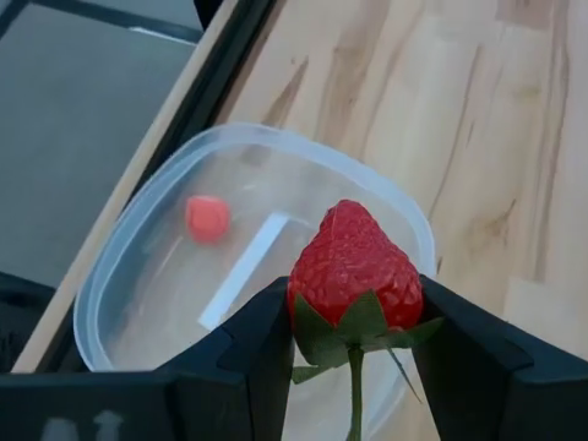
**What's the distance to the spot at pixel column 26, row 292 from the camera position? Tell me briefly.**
538 mm from the camera.

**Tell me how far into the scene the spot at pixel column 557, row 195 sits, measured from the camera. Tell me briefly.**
The depth is 258 mm.

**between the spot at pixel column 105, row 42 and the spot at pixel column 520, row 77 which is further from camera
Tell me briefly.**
The spot at pixel column 105, row 42 is further away.

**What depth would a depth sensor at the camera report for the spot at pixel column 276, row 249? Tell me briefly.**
Estimated at 252 mm.

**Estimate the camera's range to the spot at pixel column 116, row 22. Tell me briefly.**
1493 mm from the camera.

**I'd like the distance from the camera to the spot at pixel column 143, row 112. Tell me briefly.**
About 1322 mm.

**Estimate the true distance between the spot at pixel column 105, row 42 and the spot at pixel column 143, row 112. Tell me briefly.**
Around 374 mm, point to point.

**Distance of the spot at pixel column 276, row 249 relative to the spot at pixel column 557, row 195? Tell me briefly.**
Close to 193 mm.

